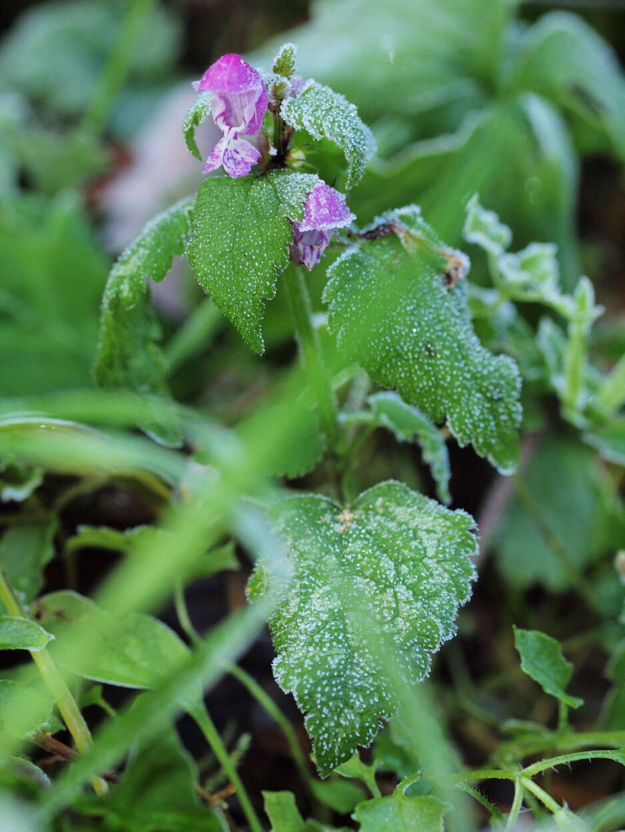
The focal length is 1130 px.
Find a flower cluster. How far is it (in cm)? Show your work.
Position in the image: (245, 152)
Endpoints: (212, 65), (325, 248)
Size in the image = sqrt((325 - 212)^2 + (248 - 65)^2) = 215 px
Physical size: about 3.3 cm
Distance from the camera = focal length * physical size / size in the image = 1130 * 3.3 / 215 = 17.3 cm
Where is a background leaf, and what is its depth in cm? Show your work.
Position in the image: (423, 341)
Endpoints: (351, 249), (516, 463)
Size in the image = sqrt((516 - 351)^2 + (463 - 249)^2) = 270 px
Physical size: about 4.5 cm
Distance from the camera = focal length * physical size / size in the image = 1130 * 4.5 / 270 = 18.8 cm
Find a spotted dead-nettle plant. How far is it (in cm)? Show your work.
Position in the image: (371, 339)
Endpoints: (241, 59), (396, 708)
Size in the image = sqrt((396 - 241)^2 + (708 - 59)^2) = 667 px
Physical size: about 10.8 cm
Distance from the camera = focal length * physical size / size in the image = 1130 * 10.8 / 667 = 18.3 cm
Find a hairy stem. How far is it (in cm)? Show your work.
Position in the image: (312, 355)
Endpoints: (291, 265), (338, 452)
Size in the image = sqrt((338 - 291)^2 + (452 - 265)^2) = 193 px
Physical size: about 3.4 cm
Distance from the camera = focal length * physical size / size in the image = 1130 * 3.4 / 193 = 19.9 cm
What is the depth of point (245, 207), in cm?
17.5
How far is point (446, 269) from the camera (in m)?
0.196
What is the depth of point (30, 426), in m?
0.203
